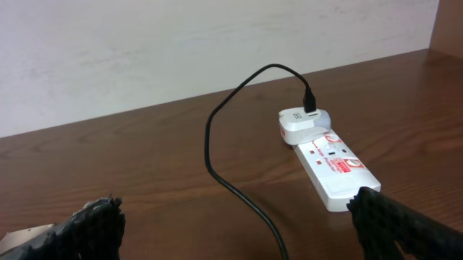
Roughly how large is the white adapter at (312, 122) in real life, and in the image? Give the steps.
True size ≈ 7.0 cm
Opposite edges: (281, 128), (330, 120)
Size in pixels = √((330 - 281)² + (128 - 120)²) = 50 px
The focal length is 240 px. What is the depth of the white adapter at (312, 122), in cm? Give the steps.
Distance = focal length × true size / size in pixels = 240 × 7.0 / 50 = 33.6 cm
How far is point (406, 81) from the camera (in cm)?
47.8
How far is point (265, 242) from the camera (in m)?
0.25
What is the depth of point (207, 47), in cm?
54.8
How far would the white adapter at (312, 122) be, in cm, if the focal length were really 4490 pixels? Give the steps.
Distance = focal length × true size / size in pixels = 4490 × 7.0 / 50 = 628.6 cm
